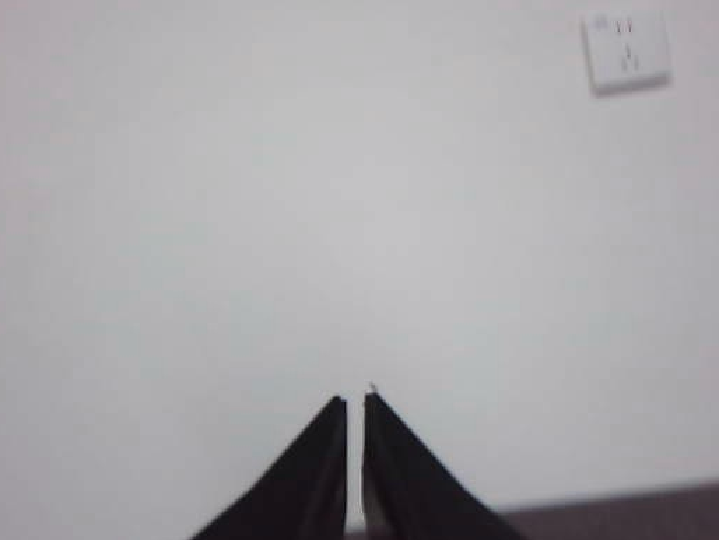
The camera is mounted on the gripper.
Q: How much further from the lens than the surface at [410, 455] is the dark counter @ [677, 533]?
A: By about 0.522 m.
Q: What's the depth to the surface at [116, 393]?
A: I'd say 0.762 m.
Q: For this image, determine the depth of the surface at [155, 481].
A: I'd say 0.767 m.
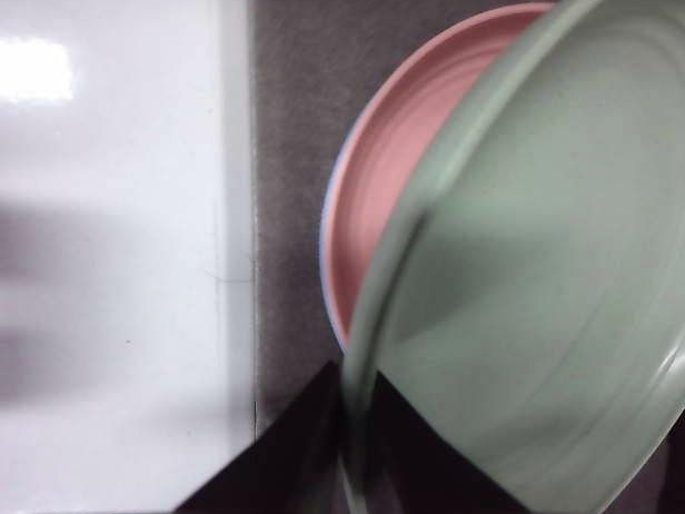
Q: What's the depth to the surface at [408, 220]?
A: I'd say 0.092 m.
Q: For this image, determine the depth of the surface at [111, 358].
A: I'd say 0.222 m.
